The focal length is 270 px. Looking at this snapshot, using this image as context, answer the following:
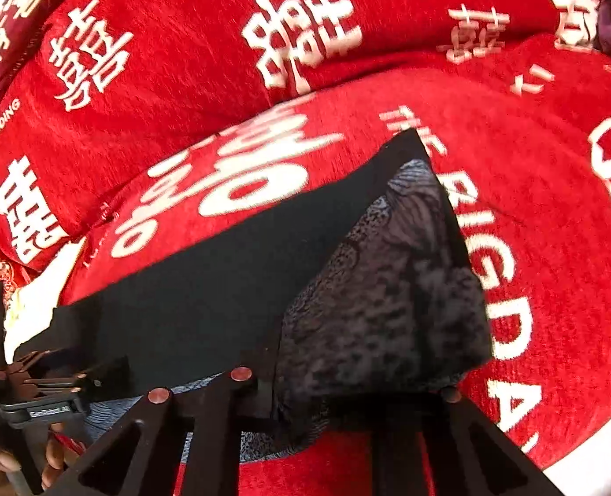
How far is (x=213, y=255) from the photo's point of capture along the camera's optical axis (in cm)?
17.3

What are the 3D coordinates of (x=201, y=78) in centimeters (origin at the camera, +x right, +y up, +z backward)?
(-16.6, 27.4, -35.4)

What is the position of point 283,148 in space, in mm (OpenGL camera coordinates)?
(-24, 107, -279)

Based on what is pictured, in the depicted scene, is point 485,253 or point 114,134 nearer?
point 485,253

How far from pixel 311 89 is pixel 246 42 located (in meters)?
0.132

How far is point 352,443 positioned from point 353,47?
458 millimetres

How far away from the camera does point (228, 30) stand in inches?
12.08

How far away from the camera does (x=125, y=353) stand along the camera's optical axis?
0.560 ft

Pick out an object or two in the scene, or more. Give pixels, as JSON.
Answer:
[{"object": "pants", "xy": [388, 288]}]

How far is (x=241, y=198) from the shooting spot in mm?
248

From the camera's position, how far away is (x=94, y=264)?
36.4 cm

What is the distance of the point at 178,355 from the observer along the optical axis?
152 mm

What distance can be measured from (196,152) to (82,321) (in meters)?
0.328

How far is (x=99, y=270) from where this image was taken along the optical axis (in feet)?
1.072

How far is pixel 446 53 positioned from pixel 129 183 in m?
0.653

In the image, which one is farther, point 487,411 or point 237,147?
point 237,147

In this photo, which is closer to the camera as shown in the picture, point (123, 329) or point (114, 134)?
point (123, 329)

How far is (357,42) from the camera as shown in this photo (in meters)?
0.316
